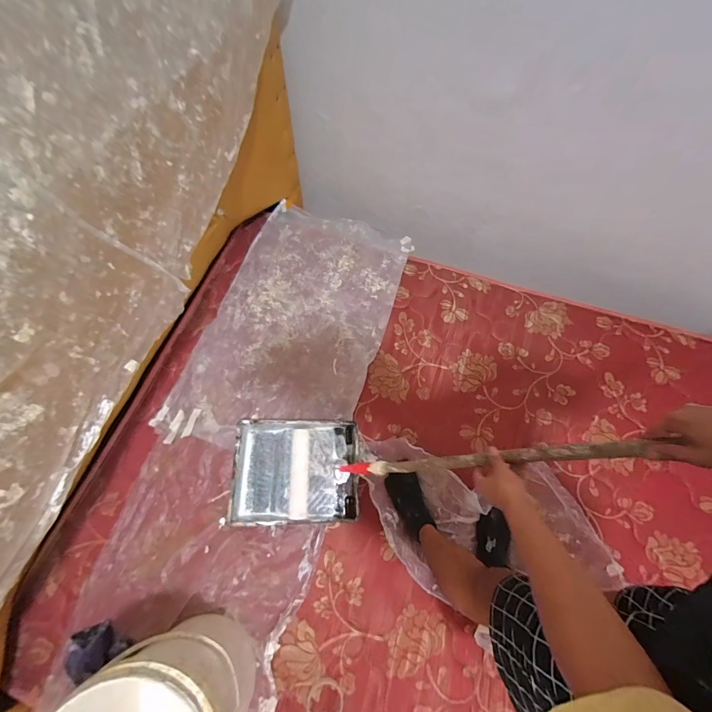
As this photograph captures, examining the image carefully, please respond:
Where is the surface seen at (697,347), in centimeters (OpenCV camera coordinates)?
(113.3, -2.9, 108.5)

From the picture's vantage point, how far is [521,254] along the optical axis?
135.3 cm

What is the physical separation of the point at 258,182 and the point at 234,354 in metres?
0.632

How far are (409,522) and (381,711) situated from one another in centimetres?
40.7

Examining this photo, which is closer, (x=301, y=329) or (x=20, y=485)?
(x=20, y=485)

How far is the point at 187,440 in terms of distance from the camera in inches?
38.31

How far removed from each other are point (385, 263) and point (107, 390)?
3.023 ft

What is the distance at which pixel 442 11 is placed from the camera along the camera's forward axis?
834 millimetres

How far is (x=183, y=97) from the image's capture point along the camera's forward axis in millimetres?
647

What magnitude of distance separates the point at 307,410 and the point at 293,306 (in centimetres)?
35.6

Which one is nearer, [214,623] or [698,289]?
[214,623]

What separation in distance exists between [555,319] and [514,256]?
371 millimetres

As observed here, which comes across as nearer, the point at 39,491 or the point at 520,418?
the point at 39,491

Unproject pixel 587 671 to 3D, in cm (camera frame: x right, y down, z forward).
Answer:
(21.8, 29.7, 30.8)

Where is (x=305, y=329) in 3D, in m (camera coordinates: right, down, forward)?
(-0.171, -0.089, 1.106)

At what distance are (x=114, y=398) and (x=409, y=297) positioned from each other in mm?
904

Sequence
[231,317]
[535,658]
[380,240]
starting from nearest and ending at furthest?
[535,658] → [231,317] → [380,240]

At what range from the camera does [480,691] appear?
80.8 cm

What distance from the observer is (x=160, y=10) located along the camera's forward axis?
0.581m

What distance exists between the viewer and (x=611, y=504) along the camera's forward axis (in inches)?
36.84

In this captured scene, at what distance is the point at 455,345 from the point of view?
3.676 feet

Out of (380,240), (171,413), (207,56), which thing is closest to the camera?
(207,56)

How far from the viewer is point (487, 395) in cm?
106.0
